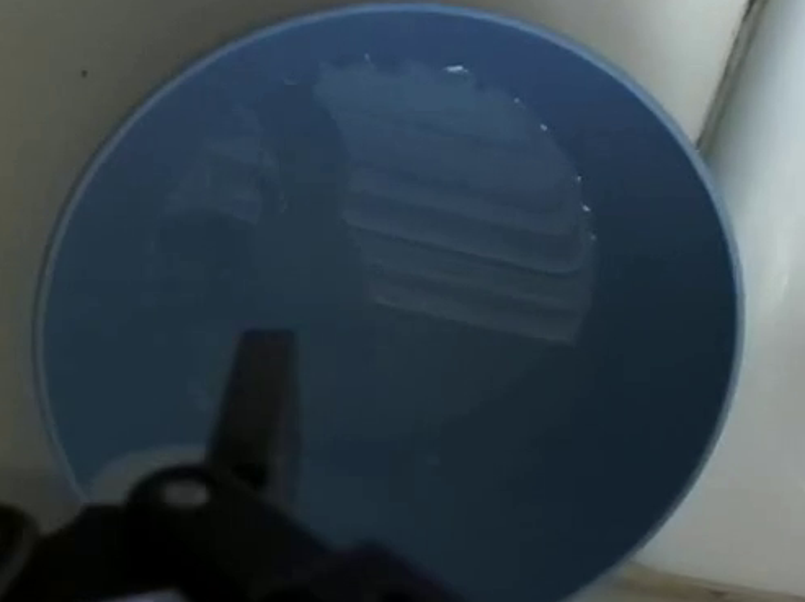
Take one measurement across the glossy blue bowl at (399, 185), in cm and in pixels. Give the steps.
True span ~ 16.4 cm
Edge pixels: (77, 189), (730, 387)
Span in pixels = sqrt((730 - 77)**2 + (387 - 189)**2) = 682 px
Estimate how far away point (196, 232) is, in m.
0.311
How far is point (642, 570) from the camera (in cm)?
38.9
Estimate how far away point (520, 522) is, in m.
0.332
